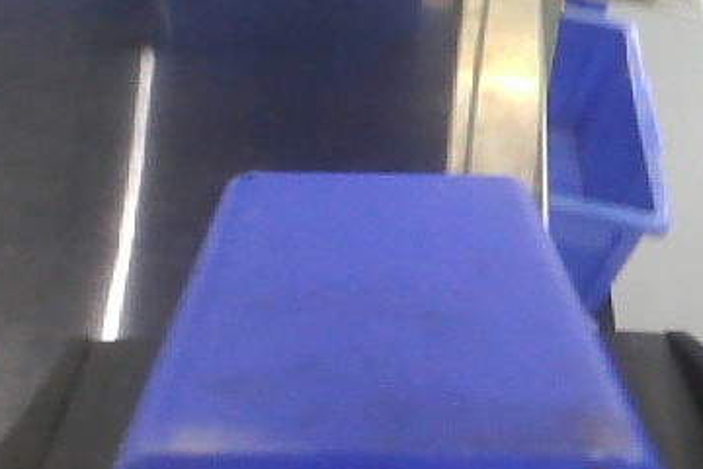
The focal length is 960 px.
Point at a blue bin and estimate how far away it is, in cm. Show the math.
Position in the image: (385, 442)
Endpoints: (139, 406), (629, 406)
Size in the image = 629 - 139 = 490 px
Physical size ≈ 3.8 cm
Depth = focal length * physical size / size in the image = 960 * 3.8 / 490 = 7.4 cm
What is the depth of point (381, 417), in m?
0.073
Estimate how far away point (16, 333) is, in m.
0.348
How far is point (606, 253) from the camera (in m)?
1.097
